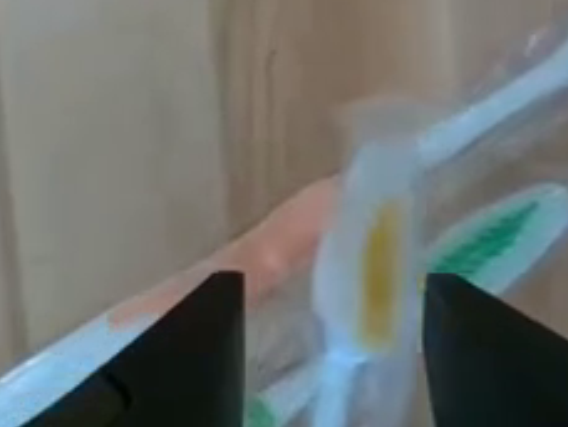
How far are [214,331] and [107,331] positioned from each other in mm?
79

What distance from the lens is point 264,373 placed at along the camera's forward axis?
15.6 centimetres

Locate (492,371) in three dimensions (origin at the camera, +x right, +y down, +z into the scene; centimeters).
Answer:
(2.0, 1.5, 8.0)

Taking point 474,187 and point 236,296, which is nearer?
point 236,296

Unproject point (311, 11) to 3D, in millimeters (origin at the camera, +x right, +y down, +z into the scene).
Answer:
(5, -37, 145)

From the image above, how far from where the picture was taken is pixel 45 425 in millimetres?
66

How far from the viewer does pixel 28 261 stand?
0.160m

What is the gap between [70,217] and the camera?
15.7cm

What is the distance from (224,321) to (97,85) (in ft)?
0.259

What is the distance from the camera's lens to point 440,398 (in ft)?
0.317

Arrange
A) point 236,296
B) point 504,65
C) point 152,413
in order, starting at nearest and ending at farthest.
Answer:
point 152,413 < point 236,296 < point 504,65

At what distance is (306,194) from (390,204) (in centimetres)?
1.6

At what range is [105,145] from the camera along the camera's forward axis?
0.154m

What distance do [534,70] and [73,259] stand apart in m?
0.094

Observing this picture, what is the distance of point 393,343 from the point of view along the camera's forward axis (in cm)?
15.2

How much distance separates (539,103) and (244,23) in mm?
55

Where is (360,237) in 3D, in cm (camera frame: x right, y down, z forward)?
(1.4, 0.4, 14.9)

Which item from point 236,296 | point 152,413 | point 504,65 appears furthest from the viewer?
point 504,65

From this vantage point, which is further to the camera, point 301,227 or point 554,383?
point 301,227

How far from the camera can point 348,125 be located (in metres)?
0.147

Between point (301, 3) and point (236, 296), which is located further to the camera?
point (301, 3)

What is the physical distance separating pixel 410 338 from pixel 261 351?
0.028 metres

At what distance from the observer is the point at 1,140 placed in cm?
15.7
